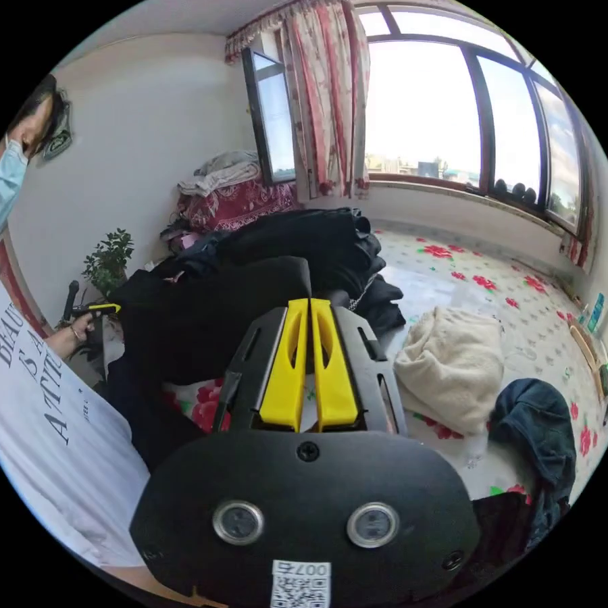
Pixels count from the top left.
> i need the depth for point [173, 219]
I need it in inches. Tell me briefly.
The camera is separated from point [173, 219] by 58.3 in.
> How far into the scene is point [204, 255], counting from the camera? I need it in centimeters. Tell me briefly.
Point [204, 255] lies at roughly 94.1 cm from the camera.
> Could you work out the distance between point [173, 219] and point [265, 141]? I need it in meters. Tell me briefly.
Point [173, 219] and point [265, 141] are 1.138 m apart.
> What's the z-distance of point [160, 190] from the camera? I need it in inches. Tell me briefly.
The camera sees point [160, 190] at a depth of 50.4 in.
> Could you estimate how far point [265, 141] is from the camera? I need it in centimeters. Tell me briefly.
The range from the camera to point [265, 141] is 132.4 cm.
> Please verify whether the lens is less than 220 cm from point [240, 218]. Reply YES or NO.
YES
